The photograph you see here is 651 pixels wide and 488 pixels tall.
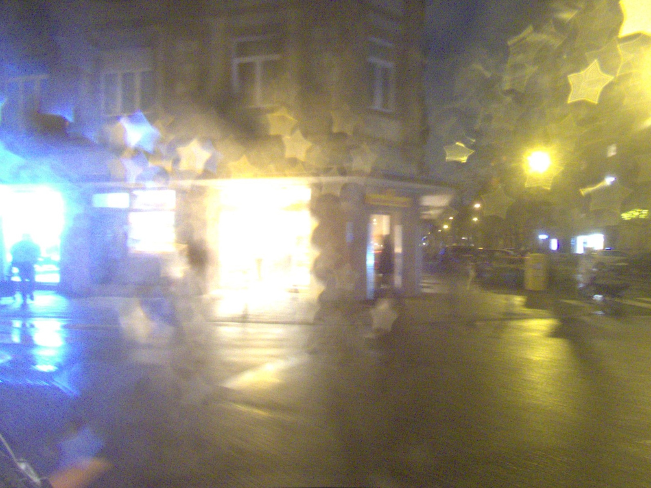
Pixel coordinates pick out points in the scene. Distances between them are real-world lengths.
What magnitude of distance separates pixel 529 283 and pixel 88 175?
51.0 ft

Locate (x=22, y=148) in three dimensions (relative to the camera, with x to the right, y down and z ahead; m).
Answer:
(-9.07, -2.78, 12.18)

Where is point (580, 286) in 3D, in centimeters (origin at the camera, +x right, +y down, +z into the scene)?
(801, 130, 1270)

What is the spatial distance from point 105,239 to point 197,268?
9.78 ft

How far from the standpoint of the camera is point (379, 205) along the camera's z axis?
10.7 metres

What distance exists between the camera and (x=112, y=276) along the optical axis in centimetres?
1184

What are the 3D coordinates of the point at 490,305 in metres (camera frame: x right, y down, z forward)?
(4.34, 1.57, 10.64)

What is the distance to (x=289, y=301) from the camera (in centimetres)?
1037

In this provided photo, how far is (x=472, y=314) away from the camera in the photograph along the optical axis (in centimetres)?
934

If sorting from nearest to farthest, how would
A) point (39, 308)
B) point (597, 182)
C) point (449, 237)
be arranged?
1. point (39, 308)
2. point (449, 237)
3. point (597, 182)

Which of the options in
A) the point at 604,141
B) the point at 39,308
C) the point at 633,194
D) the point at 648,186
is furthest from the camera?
the point at 633,194

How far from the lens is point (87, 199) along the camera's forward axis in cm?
1204

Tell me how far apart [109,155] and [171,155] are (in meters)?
2.01

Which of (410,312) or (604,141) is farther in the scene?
(604,141)

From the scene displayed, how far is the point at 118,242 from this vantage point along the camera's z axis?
11842mm

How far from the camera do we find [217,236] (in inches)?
463

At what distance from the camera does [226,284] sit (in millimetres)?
11835

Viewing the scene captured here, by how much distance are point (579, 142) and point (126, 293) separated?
55.7ft

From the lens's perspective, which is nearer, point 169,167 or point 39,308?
point 39,308

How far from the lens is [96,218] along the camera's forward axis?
11.9 meters

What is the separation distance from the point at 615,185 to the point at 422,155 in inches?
1559

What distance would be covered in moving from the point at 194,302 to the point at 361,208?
4.88 m

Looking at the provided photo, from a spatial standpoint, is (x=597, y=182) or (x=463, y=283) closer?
(x=463, y=283)
